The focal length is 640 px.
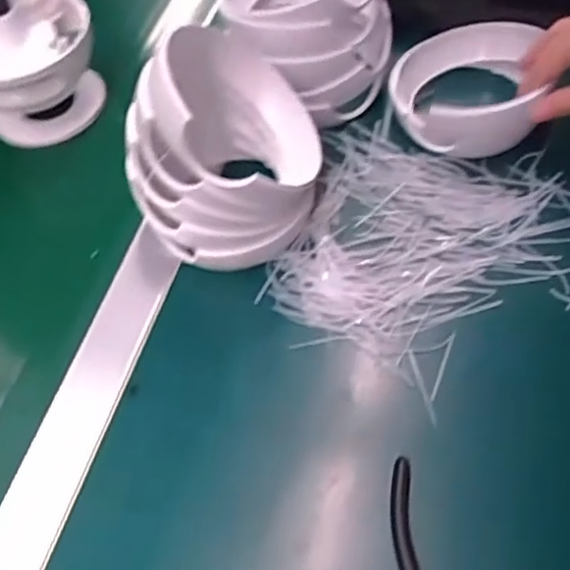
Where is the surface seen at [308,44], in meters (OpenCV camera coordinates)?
(0.017, -0.163, 0.444)

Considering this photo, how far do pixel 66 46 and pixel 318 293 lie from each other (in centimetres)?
27.4

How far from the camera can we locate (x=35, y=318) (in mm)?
974

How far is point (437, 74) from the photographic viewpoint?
1.692ft

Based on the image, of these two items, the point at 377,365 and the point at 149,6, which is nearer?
the point at 377,365

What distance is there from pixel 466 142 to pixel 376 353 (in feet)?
0.571

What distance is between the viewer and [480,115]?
422mm

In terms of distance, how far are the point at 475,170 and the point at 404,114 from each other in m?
0.067

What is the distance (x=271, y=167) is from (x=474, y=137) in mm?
147

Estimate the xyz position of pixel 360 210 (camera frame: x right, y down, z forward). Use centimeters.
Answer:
(5.5, -5.3, 45.7)

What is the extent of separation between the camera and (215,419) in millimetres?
415

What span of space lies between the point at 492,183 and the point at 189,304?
0.754 feet

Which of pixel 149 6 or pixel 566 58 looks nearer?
pixel 566 58

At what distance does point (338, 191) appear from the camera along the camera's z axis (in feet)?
1.534

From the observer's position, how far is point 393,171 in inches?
18.63

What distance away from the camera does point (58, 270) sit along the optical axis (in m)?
0.974

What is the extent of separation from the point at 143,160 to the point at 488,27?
0.951 feet

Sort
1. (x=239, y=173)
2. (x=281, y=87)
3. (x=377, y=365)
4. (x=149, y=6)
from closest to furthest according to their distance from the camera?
(x=377, y=365) < (x=281, y=87) < (x=239, y=173) < (x=149, y=6)

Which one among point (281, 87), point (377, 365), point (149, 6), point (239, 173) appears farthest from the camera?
point (149, 6)

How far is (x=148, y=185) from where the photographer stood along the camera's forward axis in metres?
0.403

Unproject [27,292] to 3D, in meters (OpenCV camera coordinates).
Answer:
(-0.371, 0.014, 0.965)

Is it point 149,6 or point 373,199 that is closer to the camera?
point 373,199

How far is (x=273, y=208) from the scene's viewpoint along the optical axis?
39.0 cm
